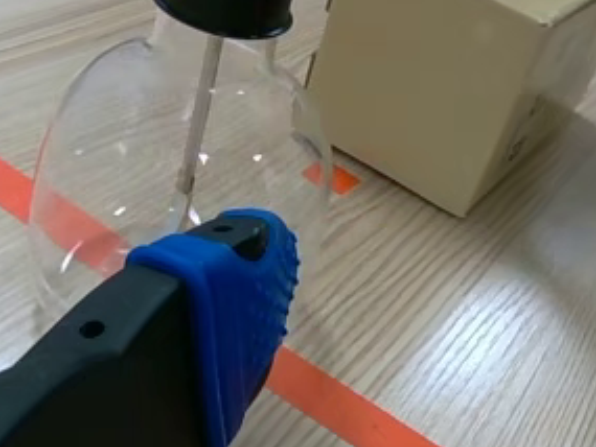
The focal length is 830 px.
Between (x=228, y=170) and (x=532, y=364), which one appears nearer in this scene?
(x=228, y=170)

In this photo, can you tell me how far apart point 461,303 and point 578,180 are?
0.145 metres

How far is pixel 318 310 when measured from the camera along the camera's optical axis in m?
0.317

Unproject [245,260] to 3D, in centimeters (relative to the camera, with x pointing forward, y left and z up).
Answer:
(11.9, 0.7, -0.5)

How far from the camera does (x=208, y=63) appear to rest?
23.0cm

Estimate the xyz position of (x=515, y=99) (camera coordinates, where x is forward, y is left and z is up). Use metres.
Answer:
(0.341, -0.092, 0.053)

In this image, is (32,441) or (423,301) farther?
(423,301)

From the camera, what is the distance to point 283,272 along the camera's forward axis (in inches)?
5.24

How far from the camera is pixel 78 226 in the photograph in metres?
0.246

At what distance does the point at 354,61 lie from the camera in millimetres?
378

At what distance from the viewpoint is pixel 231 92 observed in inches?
9.47

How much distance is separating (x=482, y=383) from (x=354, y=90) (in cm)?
15.3

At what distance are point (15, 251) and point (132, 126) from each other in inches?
3.76

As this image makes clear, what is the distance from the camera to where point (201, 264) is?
0.354 ft

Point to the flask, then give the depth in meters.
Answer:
(189, 111), 0.239 meters

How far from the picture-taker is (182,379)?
11.1 centimetres

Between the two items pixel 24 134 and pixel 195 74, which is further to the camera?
pixel 24 134
